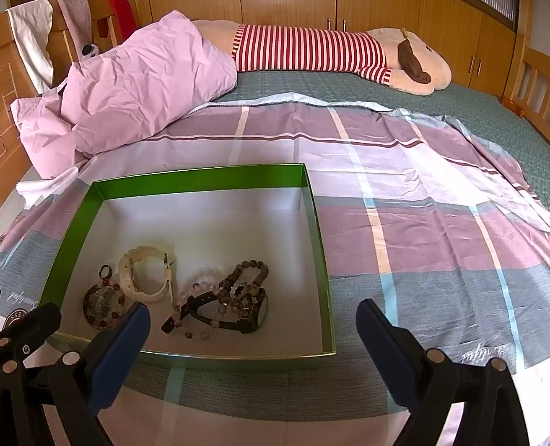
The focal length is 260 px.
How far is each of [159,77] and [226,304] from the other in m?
0.501

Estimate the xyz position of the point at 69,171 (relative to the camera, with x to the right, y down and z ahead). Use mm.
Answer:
(-379, -101, 362)

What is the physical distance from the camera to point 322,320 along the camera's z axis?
199mm

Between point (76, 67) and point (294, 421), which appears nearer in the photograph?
point (294, 421)

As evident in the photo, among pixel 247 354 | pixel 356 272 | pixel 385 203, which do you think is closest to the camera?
pixel 247 354

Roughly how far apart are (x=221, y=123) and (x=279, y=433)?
0.530 m

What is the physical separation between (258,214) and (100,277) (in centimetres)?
22.1

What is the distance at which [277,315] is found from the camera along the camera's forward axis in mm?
246

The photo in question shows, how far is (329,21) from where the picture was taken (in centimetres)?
80.2

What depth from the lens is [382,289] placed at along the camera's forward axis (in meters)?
0.263

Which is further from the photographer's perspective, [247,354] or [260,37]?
[260,37]

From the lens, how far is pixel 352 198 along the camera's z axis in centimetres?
35.4

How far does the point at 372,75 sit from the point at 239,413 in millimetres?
923

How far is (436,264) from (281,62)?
769 mm

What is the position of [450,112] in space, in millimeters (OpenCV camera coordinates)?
(550, -343, 613)

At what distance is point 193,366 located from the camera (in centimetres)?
18.9

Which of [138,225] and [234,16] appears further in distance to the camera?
[234,16]

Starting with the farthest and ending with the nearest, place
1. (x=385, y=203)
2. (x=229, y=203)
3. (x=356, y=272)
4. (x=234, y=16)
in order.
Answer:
(x=234, y=16) → (x=385, y=203) → (x=229, y=203) → (x=356, y=272)

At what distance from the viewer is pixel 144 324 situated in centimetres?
9.1

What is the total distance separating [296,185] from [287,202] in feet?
0.089

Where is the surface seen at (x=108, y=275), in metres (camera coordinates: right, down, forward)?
(-0.204, 0.065, 0.266)

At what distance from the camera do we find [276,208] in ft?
1.071

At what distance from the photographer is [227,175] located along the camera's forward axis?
0.956 feet
